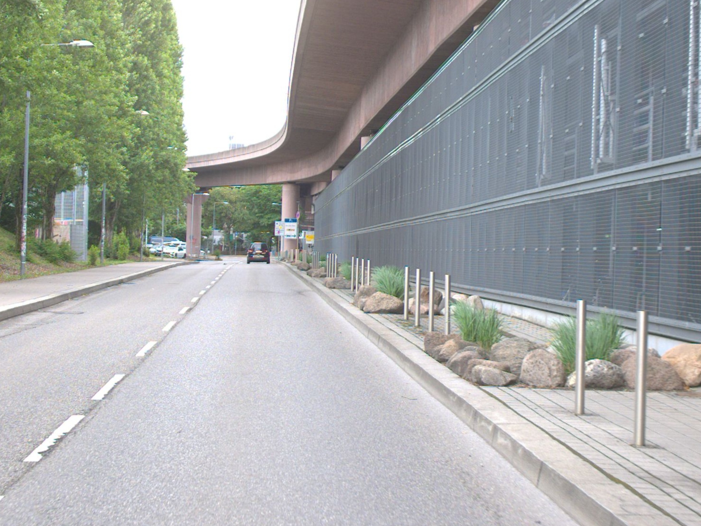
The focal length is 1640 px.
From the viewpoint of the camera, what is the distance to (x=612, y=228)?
73.8ft

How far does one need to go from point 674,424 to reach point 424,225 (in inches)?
1545

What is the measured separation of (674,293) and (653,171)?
1.96m

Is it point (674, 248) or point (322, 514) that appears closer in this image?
point (322, 514)

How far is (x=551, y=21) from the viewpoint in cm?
2816

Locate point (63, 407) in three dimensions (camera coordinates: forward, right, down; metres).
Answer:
(15.26, -2.68, 1.35)

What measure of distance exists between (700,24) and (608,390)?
196 inches

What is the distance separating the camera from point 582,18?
24988mm

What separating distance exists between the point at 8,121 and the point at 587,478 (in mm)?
54047

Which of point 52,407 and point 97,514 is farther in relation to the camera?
point 52,407

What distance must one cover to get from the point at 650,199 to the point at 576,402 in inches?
246

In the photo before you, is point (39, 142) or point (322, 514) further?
point (39, 142)

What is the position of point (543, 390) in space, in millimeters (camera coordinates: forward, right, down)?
(15408, 1815, 1187)

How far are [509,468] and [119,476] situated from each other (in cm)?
268

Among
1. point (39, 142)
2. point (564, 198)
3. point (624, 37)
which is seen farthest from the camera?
point (39, 142)

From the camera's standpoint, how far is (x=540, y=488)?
34.2ft

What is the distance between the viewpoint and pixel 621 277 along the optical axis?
21665 millimetres

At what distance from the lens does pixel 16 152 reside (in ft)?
199

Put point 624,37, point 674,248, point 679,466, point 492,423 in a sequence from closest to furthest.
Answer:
point 679,466, point 492,423, point 674,248, point 624,37

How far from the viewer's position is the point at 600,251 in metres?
23.4

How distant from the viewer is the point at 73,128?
63.6 m

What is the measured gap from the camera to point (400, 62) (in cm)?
7407

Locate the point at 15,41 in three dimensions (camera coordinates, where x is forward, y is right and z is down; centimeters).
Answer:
(5076, -1042, -686)
